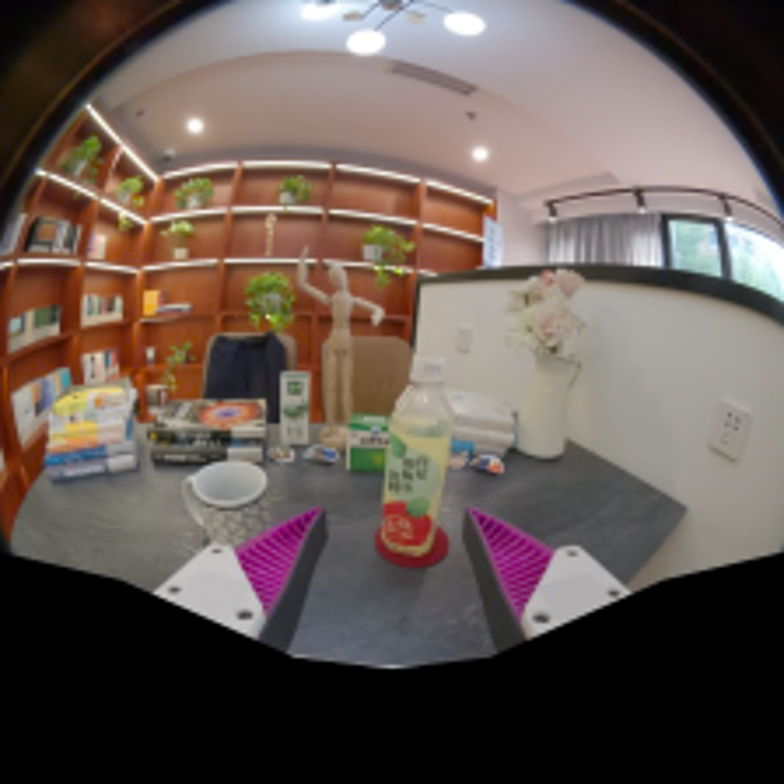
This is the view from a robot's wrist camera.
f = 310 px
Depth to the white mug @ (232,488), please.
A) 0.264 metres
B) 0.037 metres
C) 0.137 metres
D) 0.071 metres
A)
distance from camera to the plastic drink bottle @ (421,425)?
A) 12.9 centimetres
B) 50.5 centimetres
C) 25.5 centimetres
C)
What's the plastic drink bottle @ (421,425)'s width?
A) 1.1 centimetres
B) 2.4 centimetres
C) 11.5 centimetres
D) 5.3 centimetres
D)
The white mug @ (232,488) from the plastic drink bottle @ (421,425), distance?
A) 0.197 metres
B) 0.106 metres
A)
